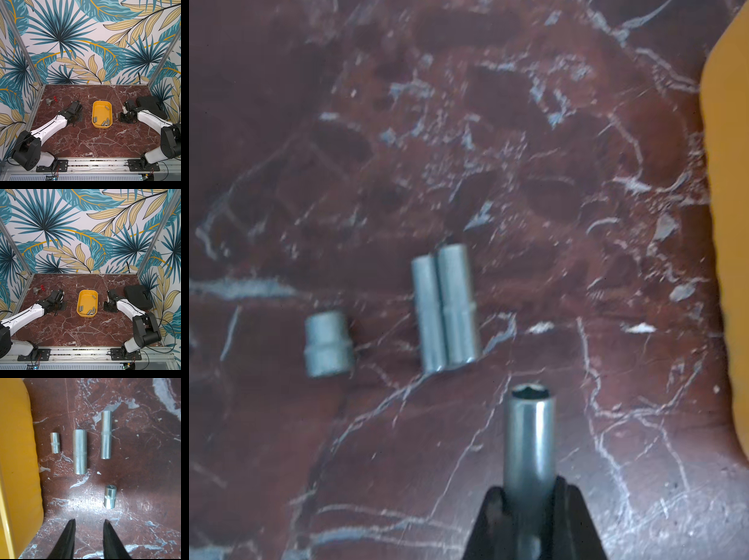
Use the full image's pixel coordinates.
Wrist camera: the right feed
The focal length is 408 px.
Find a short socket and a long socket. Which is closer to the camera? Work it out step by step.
Short socket: pixel (327, 343), depth ≈ 16.4 cm
Long socket: pixel (530, 437), depth ≈ 8.6 cm
Depths: 8.6 < 16.4
Closer to the camera: long socket
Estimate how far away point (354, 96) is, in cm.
19.1
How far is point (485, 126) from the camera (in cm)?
19.9
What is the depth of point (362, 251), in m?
0.185
